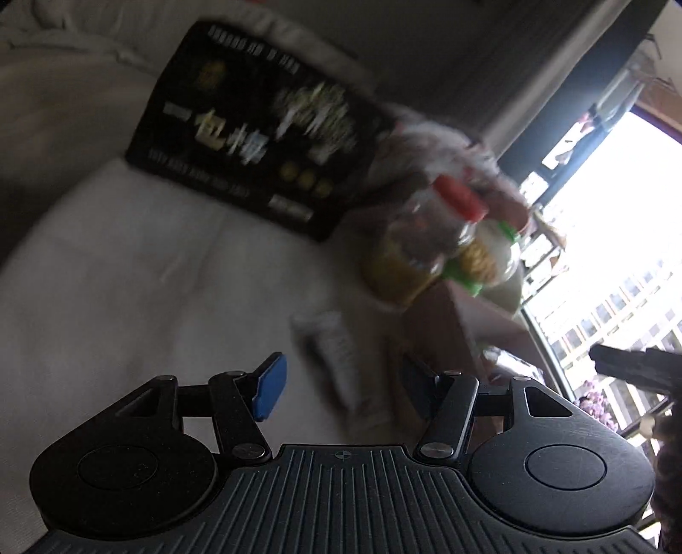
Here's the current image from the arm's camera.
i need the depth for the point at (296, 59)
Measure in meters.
Close to 0.247m.
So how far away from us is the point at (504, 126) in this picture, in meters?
About 0.681m from the camera.
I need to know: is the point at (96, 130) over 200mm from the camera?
yes
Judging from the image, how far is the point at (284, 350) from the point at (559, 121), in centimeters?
Straight line: 117.6cm.
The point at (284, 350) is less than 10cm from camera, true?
no
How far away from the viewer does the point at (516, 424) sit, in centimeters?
6.5cm.
